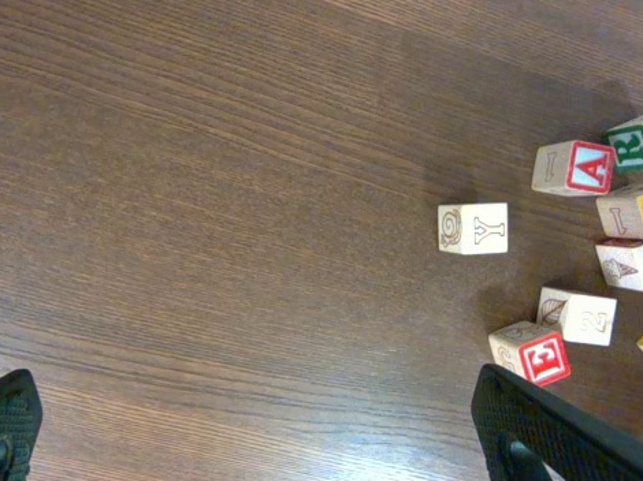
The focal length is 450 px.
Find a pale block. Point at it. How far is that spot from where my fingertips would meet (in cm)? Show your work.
Where the fingertips would meet: pixel (255, 392), depth ≈ 9.5 cm
Pale block: pixel (576, 312), depth ≈ 27.8 cm
Forward = object depth - fingertip depth = 27.8 - 9.5 = 18.3 cm
Right of the fingertips ≈ 20.1 cm
Down from the fingertips ≈ 1.5 cm
Total distance = sqrt(forward^2 + right^2 + down^2) = sqrt(18.3^2 + 20.1^2 + 1.5^2) = 27.2 cm
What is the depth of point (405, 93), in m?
0.29
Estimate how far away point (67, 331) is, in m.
0.27
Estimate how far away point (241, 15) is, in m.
0.28
